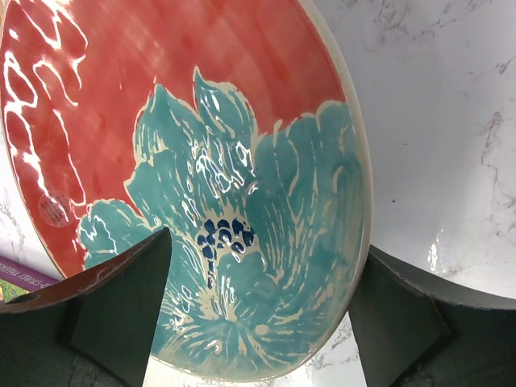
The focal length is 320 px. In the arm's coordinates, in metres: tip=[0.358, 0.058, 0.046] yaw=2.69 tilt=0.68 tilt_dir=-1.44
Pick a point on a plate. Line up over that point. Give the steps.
Plate: pixel (201, 118)
Going straight down, the gripper lands at: (252, 238)
Gap right in the image ≈ -0.022 m
Gap up in the image ≈ 0.055 m
Image right, in the arm's axes = (cos(yaw), sin(yaw)) = (cos(2.69), sin(2.69)) = (-0.900, 0.436)
Image up, in the arm's axes = (-sin(yaw), cos(yaw)) = (-0.436, -0.900)
Move = gap right × image right + gap up × image up = -0.022 × (-0.900, 0.436) + 0.055 × (-0.436, -0.900) = (-0.004, -0.059) m
New position = tip + move = (0.358, 0.058) + (-0.004, -0.059) = (0.354, -0.001) m
Length of the move = √((-0.004)² + (-0.059)²) = 0.059 m
Lined up before moving (within 0.02 m)? 0.059 ≥ 0.02, so no
